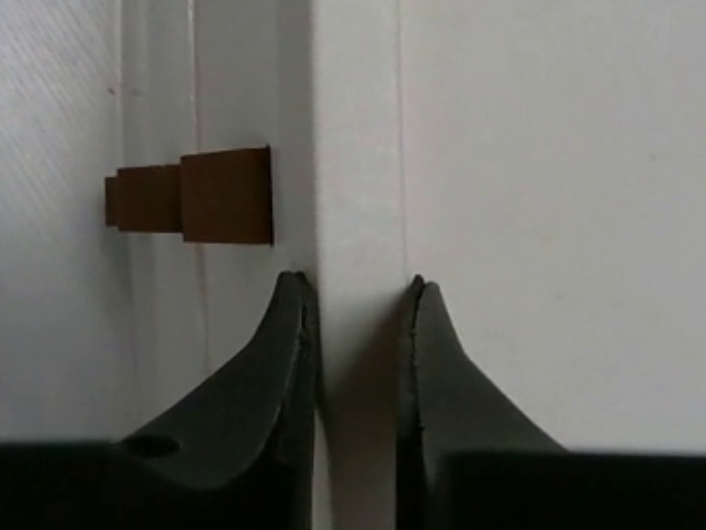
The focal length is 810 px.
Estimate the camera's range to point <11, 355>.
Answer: 348 mm
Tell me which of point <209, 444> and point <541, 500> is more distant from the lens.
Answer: Point <209, 444>
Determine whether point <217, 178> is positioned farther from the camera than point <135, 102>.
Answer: No
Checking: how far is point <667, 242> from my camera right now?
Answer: 243 mm
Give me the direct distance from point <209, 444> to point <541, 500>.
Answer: 47 mm
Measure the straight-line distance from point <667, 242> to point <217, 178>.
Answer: 143 mm
